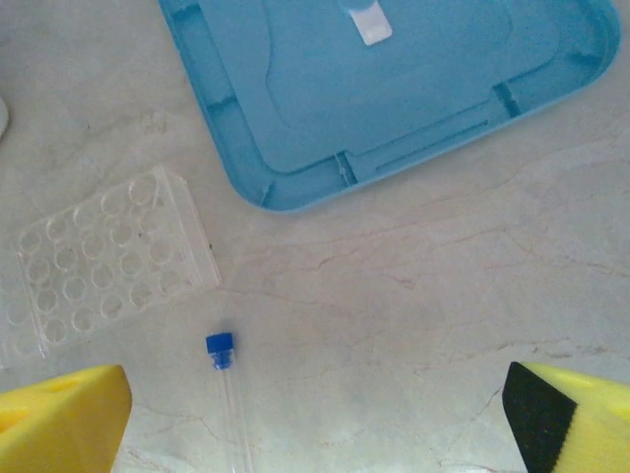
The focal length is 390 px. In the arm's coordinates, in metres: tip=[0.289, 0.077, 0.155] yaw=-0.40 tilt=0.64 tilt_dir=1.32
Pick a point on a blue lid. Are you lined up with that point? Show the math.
Blue lid: pixel (394, 89)
Going straight down, the gripper lands at: (341, 335)
Offset right in the picture ≈ 0.037 m
Offset up in the picture ≈ 0.151 m
Picture right, in the arm's axes = (cos(yaw), sin(yaw)) = (cos(-0.40), sin(-0.40)) = (0.921, -0.389)
Picture up, in the arm's axes = (-sin(yaw), cos(yaw)) = (0.389, 0.921)
Move = offset right * picture right + offset up * picture up = 0.037 * (0.921, -0.389) + 0.151 * (0.389, 0.921) = (0.093, 0.125) m
New position = tip + move = (0.289, 0.077) + (0.093, 0.125) = (0.382, 0.202) m
Distance to move = sqrt(0.093^2 + 0.125^2) = 0.156 m
Lined up (within 0.02 m)? 0.156 >= 0.02, so no
